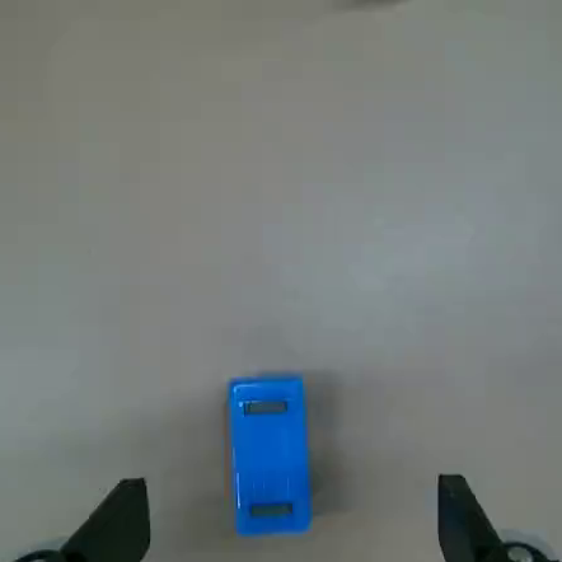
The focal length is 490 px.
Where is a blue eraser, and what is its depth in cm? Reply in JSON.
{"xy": [267, 407], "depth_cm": 34.4}
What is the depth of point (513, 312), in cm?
37.5
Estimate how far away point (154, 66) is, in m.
0.39
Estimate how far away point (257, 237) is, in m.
0.38
